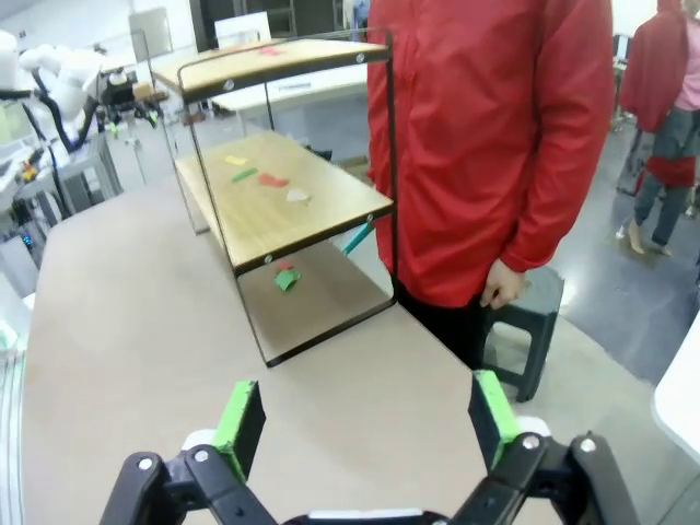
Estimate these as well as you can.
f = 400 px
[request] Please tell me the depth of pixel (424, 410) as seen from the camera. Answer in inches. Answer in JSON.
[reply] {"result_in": 16.8}
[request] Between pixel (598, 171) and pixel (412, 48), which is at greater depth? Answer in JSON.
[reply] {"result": "pixel (598, 171)"}
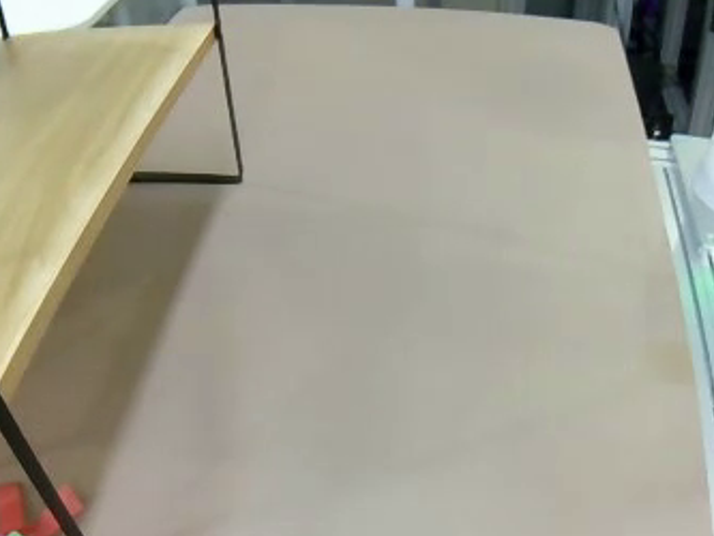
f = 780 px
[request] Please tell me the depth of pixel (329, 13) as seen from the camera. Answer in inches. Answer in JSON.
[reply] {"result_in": 40.3}
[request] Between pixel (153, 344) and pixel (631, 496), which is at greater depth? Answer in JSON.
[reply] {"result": "pixel (153, 344)"}
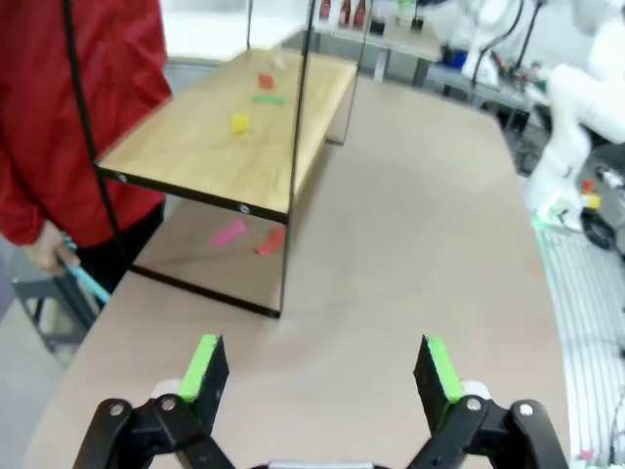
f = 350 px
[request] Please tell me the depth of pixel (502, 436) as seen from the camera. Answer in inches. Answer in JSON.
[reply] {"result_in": 3.3}
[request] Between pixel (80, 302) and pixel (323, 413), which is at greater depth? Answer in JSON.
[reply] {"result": "pixel (80, 302)"}
